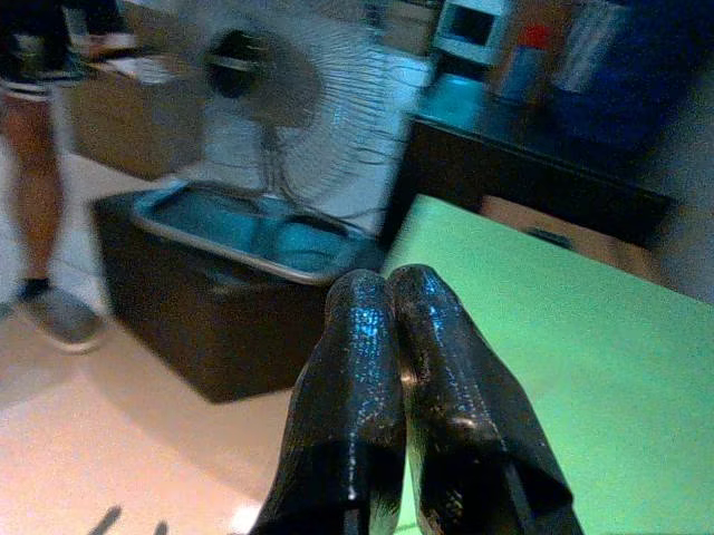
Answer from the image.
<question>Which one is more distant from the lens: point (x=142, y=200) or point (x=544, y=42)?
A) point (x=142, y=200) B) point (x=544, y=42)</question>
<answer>B) point (x=544, y=42)</answer>
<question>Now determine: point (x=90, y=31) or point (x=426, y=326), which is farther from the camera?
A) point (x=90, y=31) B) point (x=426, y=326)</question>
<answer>A) point (x=90, y=31)</answer>
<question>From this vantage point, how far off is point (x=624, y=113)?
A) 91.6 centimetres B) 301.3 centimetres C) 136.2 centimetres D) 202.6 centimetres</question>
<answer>A) 91.6 centimetres</answer>
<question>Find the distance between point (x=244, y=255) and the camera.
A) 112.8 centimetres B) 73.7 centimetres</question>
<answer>B) 73.7 centimetres</answer>
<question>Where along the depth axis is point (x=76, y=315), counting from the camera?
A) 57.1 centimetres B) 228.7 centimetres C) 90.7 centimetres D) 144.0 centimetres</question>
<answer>C) 90.7 centimetres</answer>
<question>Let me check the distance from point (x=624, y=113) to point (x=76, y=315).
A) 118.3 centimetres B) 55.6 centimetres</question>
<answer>A) 118.3 centimetres</answer>
